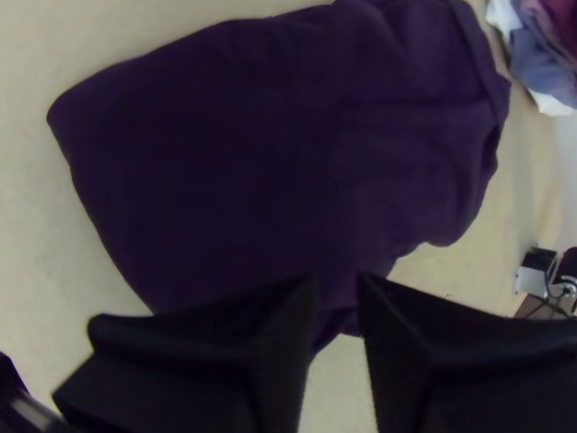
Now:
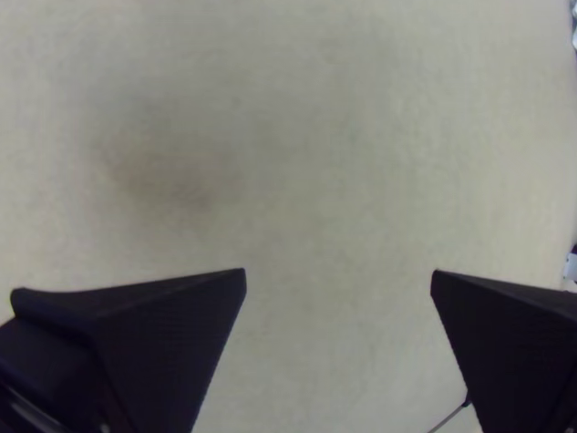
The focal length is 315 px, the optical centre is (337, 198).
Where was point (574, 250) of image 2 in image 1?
[526, 261]
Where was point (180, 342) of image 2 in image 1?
on the gripper
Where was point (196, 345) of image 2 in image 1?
on the gripper
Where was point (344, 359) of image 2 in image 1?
out of view
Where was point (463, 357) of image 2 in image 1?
on the gripper
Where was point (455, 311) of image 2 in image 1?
on the gripper
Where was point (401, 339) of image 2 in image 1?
out of view
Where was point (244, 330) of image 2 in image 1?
out of view
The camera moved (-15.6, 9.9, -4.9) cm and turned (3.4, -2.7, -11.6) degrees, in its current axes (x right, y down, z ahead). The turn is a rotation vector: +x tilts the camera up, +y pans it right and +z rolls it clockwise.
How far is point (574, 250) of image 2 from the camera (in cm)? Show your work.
Match in image 1: (526, 261)
Lens distortion: too large to triangulate
Depth: about 49.4 cm
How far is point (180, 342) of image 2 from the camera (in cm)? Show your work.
Match in image 1: it moves with the camera, so can't triangulate
Depth: about 6.4 cm
